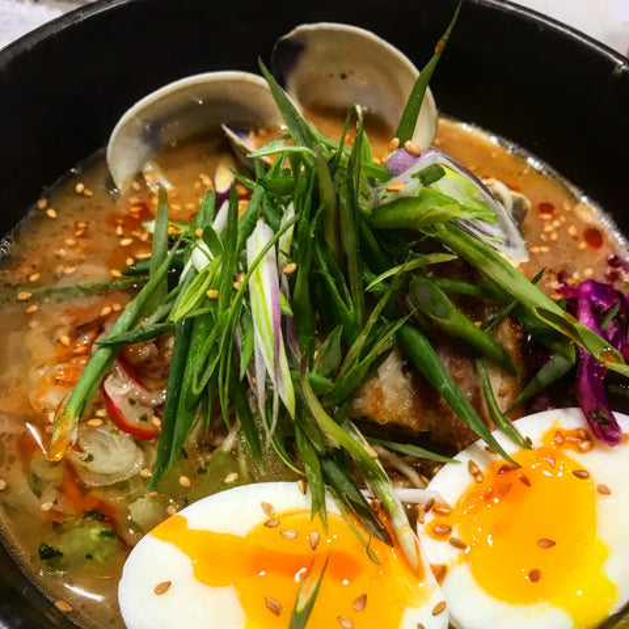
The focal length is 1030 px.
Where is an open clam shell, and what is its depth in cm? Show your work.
Location: (188, 117)
Opposite edges: (108, 148), (267, 85)
Span in pixels = √((267 - 108)² + (148 - 85)²) = 171 px
Physical span ≈ 3.8 cm
Depth = focal length · physical span / span in pixels = 1030 · 3.8 / 171 = 22.9 cm
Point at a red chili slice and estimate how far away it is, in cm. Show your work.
Location: (129, 406)
Opposite edges: (110, 374), (147, 439)
Span in pixels = √((147 - 110)² + (439 - 374)²) = 75 px
Physical span ≈ 1.4 cm
Depth = focal length · physical span / span in pixels = 1030 · 1.4 / 75 = 19.2 cm
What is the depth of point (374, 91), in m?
0.236
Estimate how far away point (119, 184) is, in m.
0.232
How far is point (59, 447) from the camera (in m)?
0.194
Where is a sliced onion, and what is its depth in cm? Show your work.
Location: (105, 456)
Opposite edges: (68, 454), (143, 459)
Span in pixels = √((143 - 68)² + (459 - 454)²) = 75 px
Physical span ≈ 1.4 cm
Depth = focal length · physical span / span in pixels = 1030 · 1.4 / 75 = 19.2 cm
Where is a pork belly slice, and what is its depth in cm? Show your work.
Location: (426, 402)
Opposite edges: (351, 416), (524, 368)
Span in pixels = √((524 - 351)² + (416 - 368)²) = 180 px
Physical span ≈ 3.3 cm
Depth = focal length · physical span / span in pixels = 1030 · 3.3 / 180 = 18.9 cm
